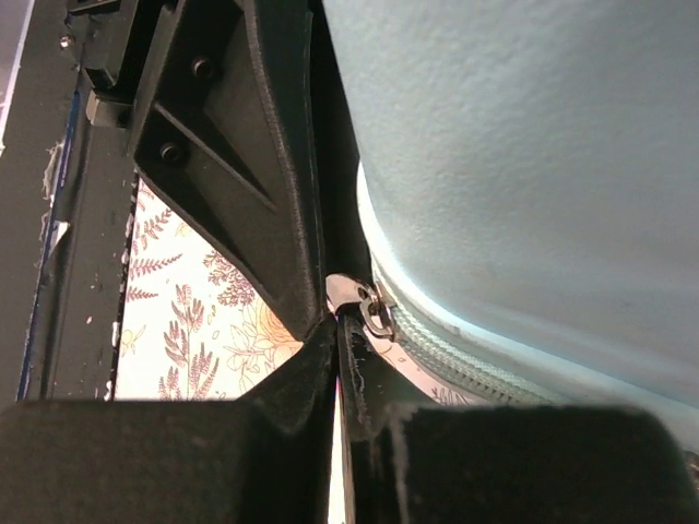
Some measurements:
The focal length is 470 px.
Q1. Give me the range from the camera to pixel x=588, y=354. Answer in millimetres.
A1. 90 millimetres

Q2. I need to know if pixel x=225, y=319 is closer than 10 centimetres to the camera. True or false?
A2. false

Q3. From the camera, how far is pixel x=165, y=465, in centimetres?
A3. 3.1 centimetres

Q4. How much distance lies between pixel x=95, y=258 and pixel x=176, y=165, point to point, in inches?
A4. 7.4 inches

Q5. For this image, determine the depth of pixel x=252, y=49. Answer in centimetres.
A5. 11.4 centimetres

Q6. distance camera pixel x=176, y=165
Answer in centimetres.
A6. 14.9 centimetres

